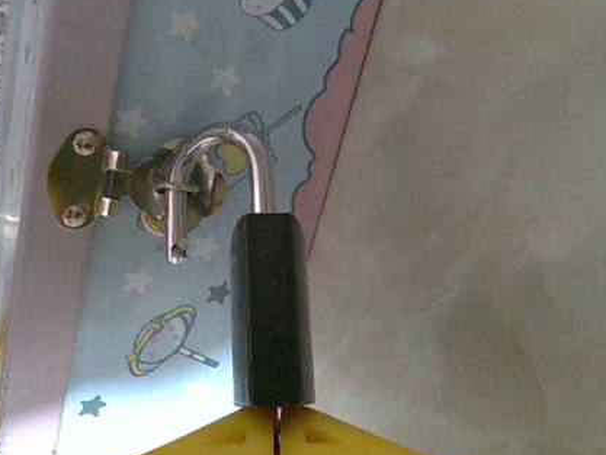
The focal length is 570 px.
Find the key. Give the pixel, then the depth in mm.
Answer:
[276,441], 78 mm

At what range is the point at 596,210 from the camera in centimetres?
9.1

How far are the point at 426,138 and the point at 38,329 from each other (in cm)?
10.1

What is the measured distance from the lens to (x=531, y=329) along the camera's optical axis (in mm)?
100

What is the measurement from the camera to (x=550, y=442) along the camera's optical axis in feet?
0.31

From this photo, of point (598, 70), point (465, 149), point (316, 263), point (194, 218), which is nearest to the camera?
point (598, 70)

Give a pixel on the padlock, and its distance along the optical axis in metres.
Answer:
(272, 310), 0.095 metres

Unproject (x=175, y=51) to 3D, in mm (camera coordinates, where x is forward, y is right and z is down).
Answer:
(125, -28, -39)

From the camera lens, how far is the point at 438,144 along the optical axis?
12.1 centimetres

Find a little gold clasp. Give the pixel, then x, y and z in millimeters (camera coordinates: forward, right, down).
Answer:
(116, 179), at (129, -43, -11)

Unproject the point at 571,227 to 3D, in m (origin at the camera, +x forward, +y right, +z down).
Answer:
(0.095, 0.043, 0.000)

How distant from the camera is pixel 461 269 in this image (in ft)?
0.37

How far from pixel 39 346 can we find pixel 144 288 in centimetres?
2.9

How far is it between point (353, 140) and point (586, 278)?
69mm

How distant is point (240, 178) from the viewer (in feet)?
0.47

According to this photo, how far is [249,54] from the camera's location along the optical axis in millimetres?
132

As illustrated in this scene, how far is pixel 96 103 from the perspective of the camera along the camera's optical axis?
0.398 ft

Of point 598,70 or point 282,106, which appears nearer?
point 598,70

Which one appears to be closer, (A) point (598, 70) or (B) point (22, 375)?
(A) point (598, 70)

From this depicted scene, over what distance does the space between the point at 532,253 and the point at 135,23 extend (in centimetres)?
9.0
